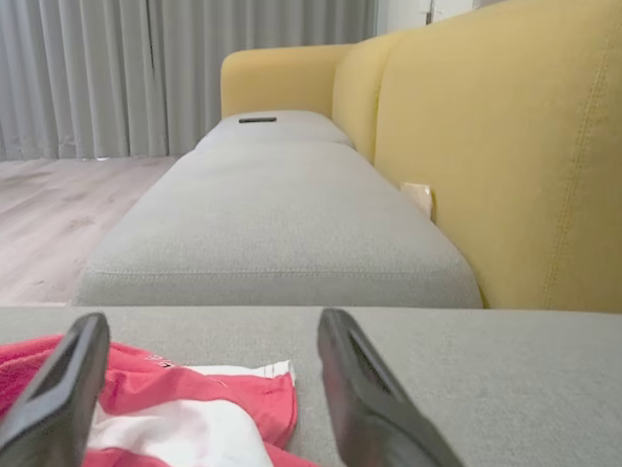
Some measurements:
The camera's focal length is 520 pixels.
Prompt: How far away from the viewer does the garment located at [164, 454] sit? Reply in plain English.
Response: The depth is 0.21m.

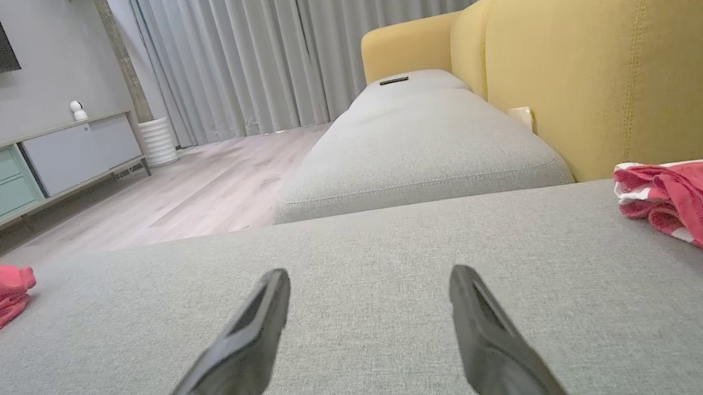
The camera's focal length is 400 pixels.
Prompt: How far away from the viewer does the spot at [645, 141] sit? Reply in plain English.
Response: The depth is 0.57m.

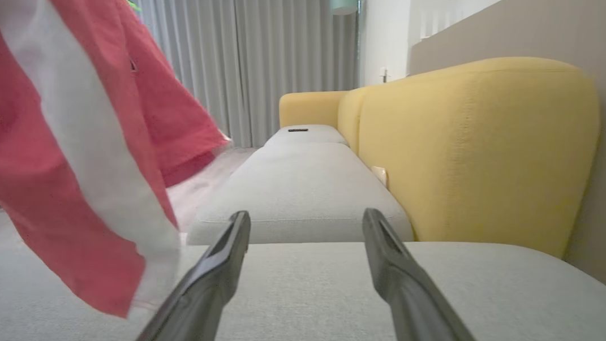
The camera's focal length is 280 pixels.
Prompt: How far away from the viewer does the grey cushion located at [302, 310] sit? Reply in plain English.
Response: The depth is 0.29m.

